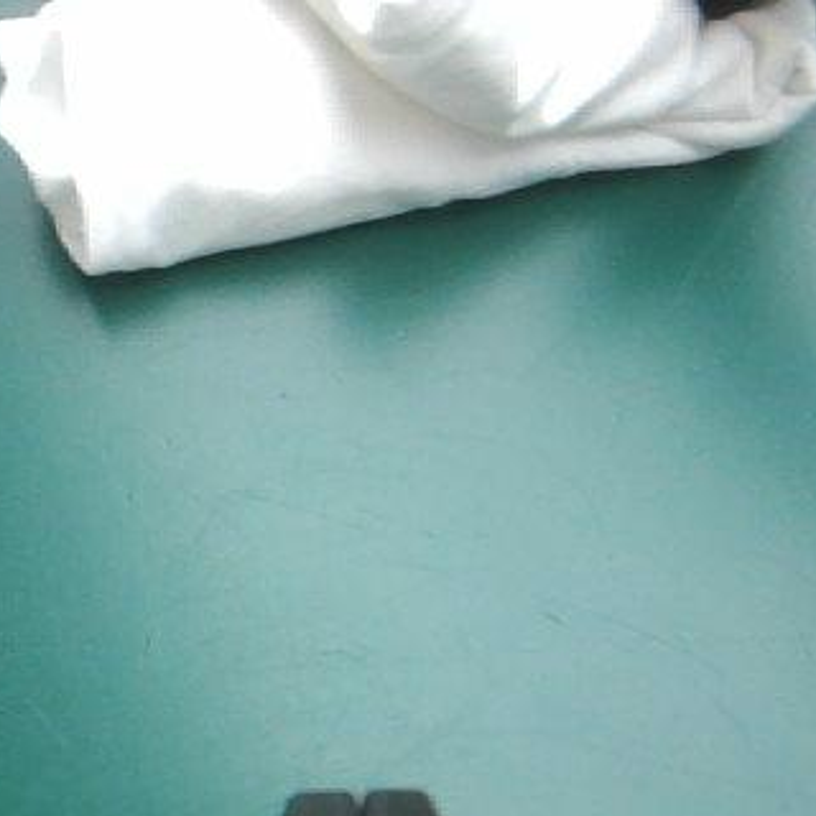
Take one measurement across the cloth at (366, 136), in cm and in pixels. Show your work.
Physical size ≈ 23.2 cm
Endpoints: (3, 136), (776, 136)
Size in the image = 776 - 3 = 773 px
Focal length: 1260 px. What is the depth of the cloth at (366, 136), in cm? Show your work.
Depth = focal length * physical size / size in the image = 1260 * 23.2 / 773 = 37.8 cm
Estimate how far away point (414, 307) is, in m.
0.375
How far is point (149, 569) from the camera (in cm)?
34.8
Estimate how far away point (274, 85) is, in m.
0.373
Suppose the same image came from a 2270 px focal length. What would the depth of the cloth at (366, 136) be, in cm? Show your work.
Depth = focal length * physical size / size in the image = 2270 * 23.2 / 773 = 68.1 cm
